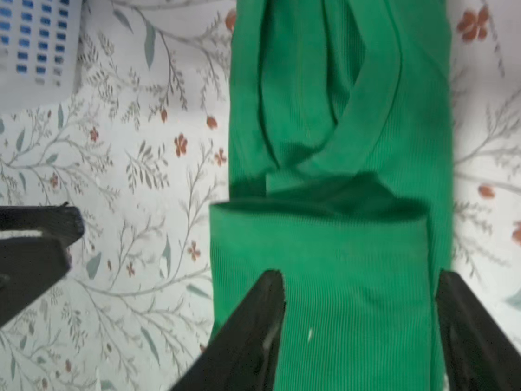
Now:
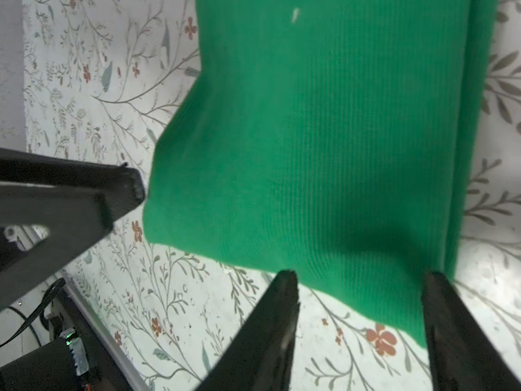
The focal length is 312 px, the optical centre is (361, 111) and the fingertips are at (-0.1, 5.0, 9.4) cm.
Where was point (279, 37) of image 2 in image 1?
[298, 348]
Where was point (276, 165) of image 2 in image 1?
out of view
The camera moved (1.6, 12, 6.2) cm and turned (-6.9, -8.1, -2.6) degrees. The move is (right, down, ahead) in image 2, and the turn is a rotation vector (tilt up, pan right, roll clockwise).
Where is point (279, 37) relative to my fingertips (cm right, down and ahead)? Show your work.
Match in image 1: (298, 348)
Lens distortion: small, but non-square pixels can throw off triangulation
Depth by eye ≈ 11.9 cm
Right of the camera = (x − centre x) × depth / focal length = (279 − 361) × 11.9 / 312 = -3.1 cm
Down from the camera = (y − centre y) × depth / focal length = (37 − 111) × 11.9 / 312 = -2.8 cm
Offset = (right, down, depth) − fingertips = (-3.1, -2.8, 11.9) − (-0.1, 5.0, 9.4) = (-3.0, -7.8, 2.5) cm
Between the fingers? no
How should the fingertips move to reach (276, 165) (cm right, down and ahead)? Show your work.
Match in image 1: out of view, so can't triangulate
Depth by eye ≈ 11.3 cm
Right of the camera ≈ -3.1 cm
Down from the camera ≈ 1.8 cm
Offset = (right, down, depth) − fingertips = (-3.1, 1.8, 11.3) − (-0.1, 5.0, 9.4) = (-3.0, -3.2, 1.9) cm
Between the fingers? no
